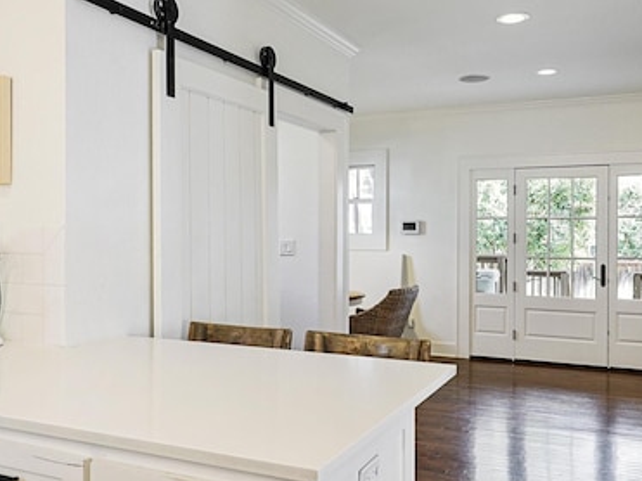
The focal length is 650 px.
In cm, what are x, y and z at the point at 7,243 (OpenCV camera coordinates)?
(-113, 1, 242)

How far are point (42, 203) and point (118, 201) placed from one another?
11.1 inches

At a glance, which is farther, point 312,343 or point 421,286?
point 421,286

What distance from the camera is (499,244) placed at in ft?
21.6

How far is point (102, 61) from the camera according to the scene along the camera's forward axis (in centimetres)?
246

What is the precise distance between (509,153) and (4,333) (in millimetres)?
5219

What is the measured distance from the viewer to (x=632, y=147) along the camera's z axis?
19.5ft

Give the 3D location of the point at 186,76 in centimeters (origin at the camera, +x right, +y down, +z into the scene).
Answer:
(-58, -71, 282)

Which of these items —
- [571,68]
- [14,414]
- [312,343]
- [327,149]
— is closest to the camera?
[14,414]

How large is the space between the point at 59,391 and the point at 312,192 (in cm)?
276

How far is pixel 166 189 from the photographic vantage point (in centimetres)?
271

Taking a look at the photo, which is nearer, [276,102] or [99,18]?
[99,18]

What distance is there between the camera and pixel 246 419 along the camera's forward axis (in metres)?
1.44

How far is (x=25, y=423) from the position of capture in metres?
1.48

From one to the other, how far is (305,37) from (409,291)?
227cm

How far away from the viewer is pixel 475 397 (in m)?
5.05

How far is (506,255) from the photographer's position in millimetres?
6555

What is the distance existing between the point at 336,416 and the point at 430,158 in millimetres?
5674

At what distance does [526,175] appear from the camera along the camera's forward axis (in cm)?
643

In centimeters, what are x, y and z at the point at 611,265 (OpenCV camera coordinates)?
(279, 24, 608)

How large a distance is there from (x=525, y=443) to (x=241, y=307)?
6.51ft

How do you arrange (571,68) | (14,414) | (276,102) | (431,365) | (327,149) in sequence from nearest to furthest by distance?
(14,414)
(431,365)
(276,102)
(327,149)
(571,68)

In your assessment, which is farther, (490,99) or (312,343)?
(490,99)
